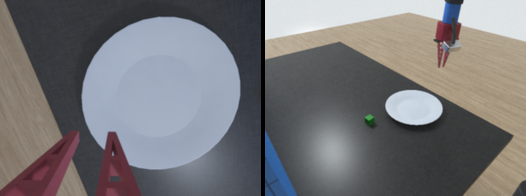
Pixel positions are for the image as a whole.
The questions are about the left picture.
(1) In this picture, how far from the camera is the plate at [162, 91]? Round it.
Solution: Maybe 33 centimetres.
(2) Checking: how far is the plate at [162, 91] from the spot at [223, 167]? Round it.
Solution: About 21 centimetres.
(3) I want the one farther from the camera, the spot at [223, 167] or the spot at [75, 10].
Solution: My answer is the spot at [223, 167].
(4) Give the 3D distance separating the spot at [59, 85] and the spot at [57, 72]. Round it.
Solution: The distance is about 2 centimetres.
